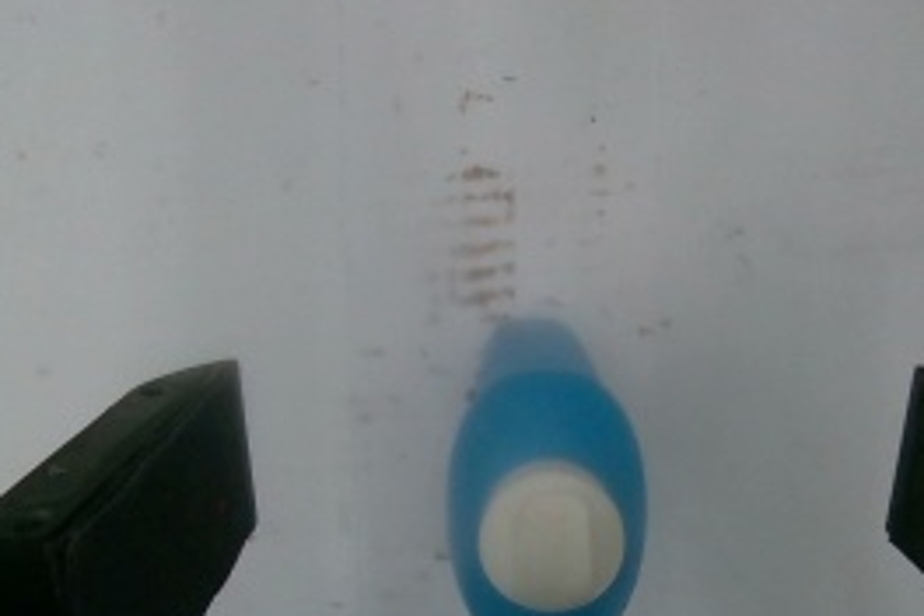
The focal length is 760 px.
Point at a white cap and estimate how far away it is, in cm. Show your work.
Pixel: (551, 540)
Opposite edges: (553, 460), (553, 610)
Apparent size = 610 - 460 = 150 px
Physical size ≈ 3.4 cm
Depth = focal length * physical size / apparent size = 760 * 3.4 / 150 = 17.2 cm
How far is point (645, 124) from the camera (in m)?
0.365
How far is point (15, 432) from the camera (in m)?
0.369
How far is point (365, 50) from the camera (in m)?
0.357
